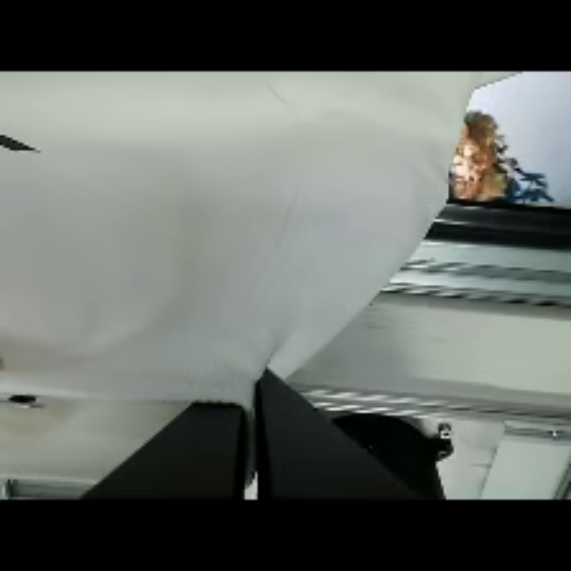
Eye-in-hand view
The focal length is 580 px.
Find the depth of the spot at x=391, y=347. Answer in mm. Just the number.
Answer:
420
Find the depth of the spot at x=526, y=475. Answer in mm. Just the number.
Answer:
464
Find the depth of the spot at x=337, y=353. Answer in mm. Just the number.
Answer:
425
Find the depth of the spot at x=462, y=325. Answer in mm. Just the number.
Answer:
406
